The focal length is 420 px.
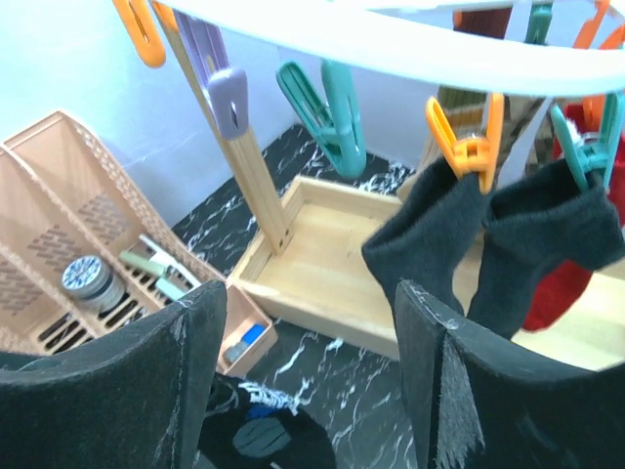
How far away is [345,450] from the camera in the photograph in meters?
0.50

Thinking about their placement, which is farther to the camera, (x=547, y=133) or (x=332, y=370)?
(x=332, y=370)

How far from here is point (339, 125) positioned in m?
0.18

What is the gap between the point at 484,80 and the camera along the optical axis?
0.469 feet

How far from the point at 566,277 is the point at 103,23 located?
61.9 cm

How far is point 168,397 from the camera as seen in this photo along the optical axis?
0.318 feet

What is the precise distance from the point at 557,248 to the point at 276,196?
41.8cm

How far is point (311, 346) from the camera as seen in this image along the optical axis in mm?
589

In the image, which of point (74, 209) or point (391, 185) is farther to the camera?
point (391, 185)

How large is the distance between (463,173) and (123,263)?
0.64m

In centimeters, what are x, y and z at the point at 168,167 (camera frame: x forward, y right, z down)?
(74.8, -25.0, -11.6)

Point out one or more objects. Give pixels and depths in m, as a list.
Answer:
- red sock (624, 170): 0.231 m

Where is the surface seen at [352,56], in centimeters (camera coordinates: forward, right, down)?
(14.1, 1.3, -6.0)

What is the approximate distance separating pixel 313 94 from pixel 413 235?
3.14 inches

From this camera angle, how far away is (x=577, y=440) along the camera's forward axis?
4.7 centimetres

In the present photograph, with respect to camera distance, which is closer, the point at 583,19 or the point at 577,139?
the point at 577,139

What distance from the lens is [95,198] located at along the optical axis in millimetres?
644

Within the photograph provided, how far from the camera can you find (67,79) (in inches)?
22.07
